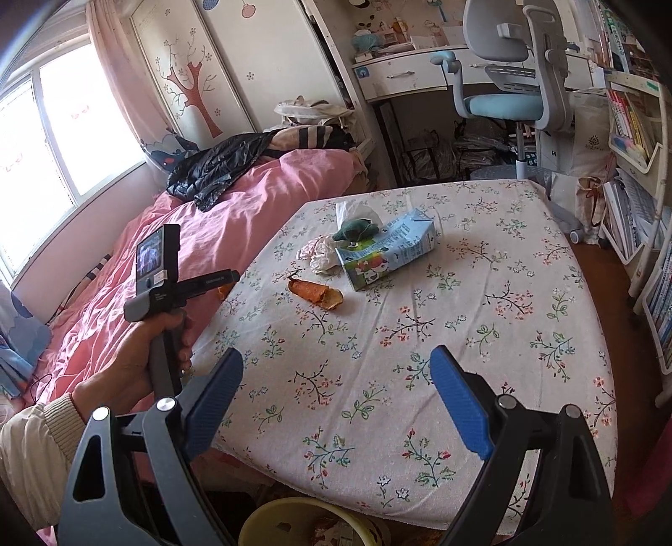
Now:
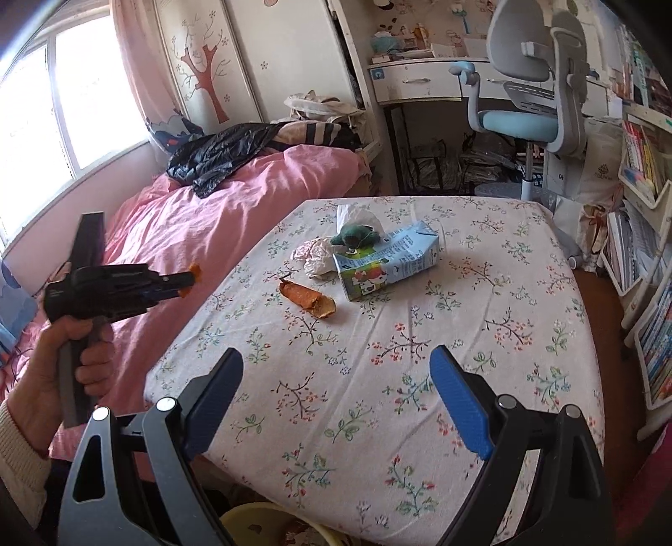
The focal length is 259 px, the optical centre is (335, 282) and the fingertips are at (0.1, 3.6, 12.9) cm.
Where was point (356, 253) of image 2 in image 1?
[357, 245]
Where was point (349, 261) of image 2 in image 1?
[351, 254]
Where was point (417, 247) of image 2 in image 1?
[414, 234]
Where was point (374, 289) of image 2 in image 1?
[377, 277]
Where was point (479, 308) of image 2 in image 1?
[479, 284]
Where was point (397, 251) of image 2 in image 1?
[396, 239]
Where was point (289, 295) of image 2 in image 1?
[298, 292]
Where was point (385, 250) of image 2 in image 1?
[384, 240]
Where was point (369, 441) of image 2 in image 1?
[384, 417]
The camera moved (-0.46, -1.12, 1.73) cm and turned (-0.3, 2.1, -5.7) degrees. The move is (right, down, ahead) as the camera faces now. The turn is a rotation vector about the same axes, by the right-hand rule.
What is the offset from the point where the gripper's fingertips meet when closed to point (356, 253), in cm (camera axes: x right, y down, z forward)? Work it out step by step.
In image 1: (357, 245)
Lens distortion: small
With the camera's turn undone = (357, 245) rotated by (0.3, -2.1, 5.7) degrees = (351, 246)
Shift in y = 246 - 253 = -7 px, too small to triangulate
Estimated depth ≈ 31.9 cm
Right of the camera = (x - centre x) * depth / focal length = (356 - 335) * 31.9 / 259 = 2.6 cm
Down from the camera = (y - centre y) * depth / focal length = (253 - 282) * 31.9 / 259 = -3.6 cm
Offset = (right, down, depth) - fingertips = (2.6, -3.6, 31.9) - (0.1, 3.6, 12.9) = (2.5, -7.2, 19.0) cm
Between the fingers? no
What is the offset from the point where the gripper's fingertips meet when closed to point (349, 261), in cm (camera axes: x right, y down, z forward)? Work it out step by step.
In image 1: (351, 254)
Lens distortion: small
With the camera's turn undone = (351, 254) rotated by (0.3, -2.1, 5.7) degrees = (344, 254)
Shift in y = 254 - 261 = -7 px, too small to triangulate
Estimated depth ≈ 30.3 cm
Right of the camera = (x - centre x) * depth / focal length = (349 - 335) * 30.3 / 259 = 1.6 cm
Down from the camera = (y - centre y) * depth / focal length = (261 - 282) * 30.3 / 259 = -2.5 cm
Offset = (right, down, depth) - fingertips = (1.6, -2.5, 30.3) - (0.1, 3.6, 12.9) = (1.5, -6.1, 17.4) cm
Between the fingers? no
